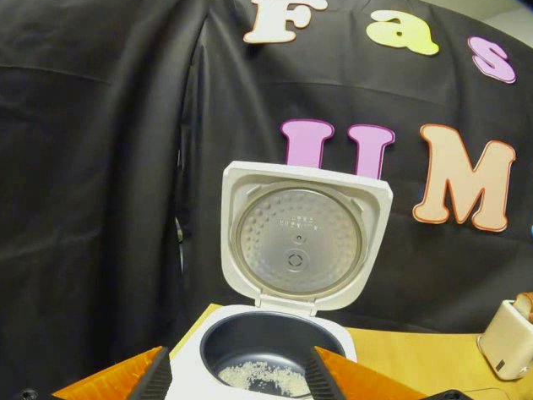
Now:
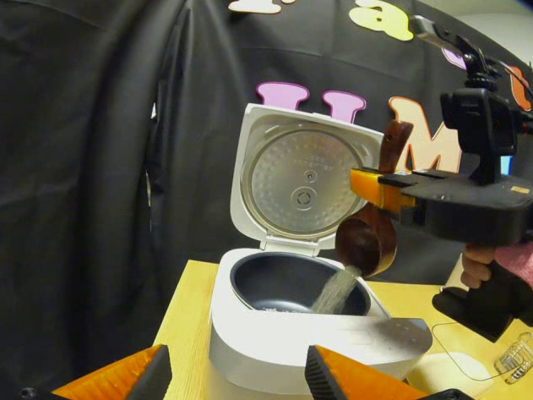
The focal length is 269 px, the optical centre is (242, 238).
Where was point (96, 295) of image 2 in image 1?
[129, 334]
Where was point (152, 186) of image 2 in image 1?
[182, 231]
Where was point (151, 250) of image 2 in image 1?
[186, 292]
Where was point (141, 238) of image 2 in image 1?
[176, 279]
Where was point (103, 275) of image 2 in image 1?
[136, 314]
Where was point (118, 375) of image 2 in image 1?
on the gripper
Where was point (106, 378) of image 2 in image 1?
on the gripper
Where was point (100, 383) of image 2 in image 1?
on the gripper
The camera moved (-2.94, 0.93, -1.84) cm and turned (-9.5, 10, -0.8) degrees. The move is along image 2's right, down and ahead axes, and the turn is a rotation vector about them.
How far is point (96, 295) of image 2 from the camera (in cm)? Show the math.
In image 1: (129, 334)
Lens distortion: too large to triangulate
Depth ≈ 67.2 cm
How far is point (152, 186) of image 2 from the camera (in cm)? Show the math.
In image 1: (182, 231)
Lens distortion: too large to triangulate
Depth ≈ 73.5 cm
